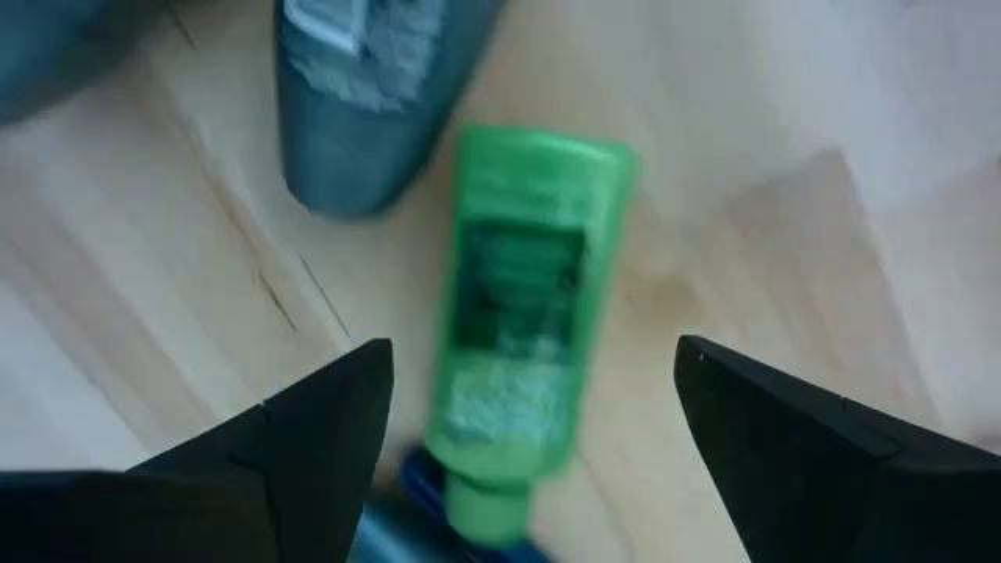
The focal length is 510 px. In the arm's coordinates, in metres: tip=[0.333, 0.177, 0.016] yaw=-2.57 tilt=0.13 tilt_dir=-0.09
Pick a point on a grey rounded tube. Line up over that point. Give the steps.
Grey rounded tube: at (363, 94)
Spot straight below the gripper: (546, 366)
Gap right in the image ≈ -0.036 m
Gap up in the image ≈ 0.055 m
Image right, in the arm's axes = (cos(yaw), sin(yaw)) = (cos(-2.57), sin(-2.57)) = (-0.841, -0.541)
Image up, in the arm's axes = (-sin(yaw), cos(yaw)) = (0.541, -0.841)
Move = gap right × image right + gap up × image up = -0.036 × (-0.841, -0.541) + 0.055 × (0.541, -0.841) = (0.060, -0.027) m
New position = tip + move = (0.333, 0.177) + (0.060, -0.027) = (0.393, 0.150) m
Length of the move = √(0.060² + (-0.027)²) = 0.066 m
Already lined up (within 0.02 m)? 0.066 ≥ 0.02, so no
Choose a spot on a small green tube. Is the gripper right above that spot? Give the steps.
Small green tube: at (524, 321)
Spot straight below the gripper: (546, 366)
Gap right in the image ≈ -0.005 m
Gap up in the image ≈ 0.010 m
Image right, in the arm's axes = (cos(yaw), sin(yaw)) = (cos(-2.57), sin(-2.57)) = (-0.841, -0.541)
Image up, in the arm's axes = (-sin(yaw), cos(yaw)) = (0.541, -0.841)
Move = gap right × image right + gap up × image up = -0.005 × (-0.841, -0.541) + 0.010 × (0.541, -0.841) = (0.010, -0.006) m
New position = tip + move = (0.333, 0.177) + (0.010, -0.006) = (0.343, 0.171) m
Length of the move = √(0.010² + (-0.006)²) = 0.012 m
Lined up (within 0.02 m)? 0.012 < 0.02, so yes
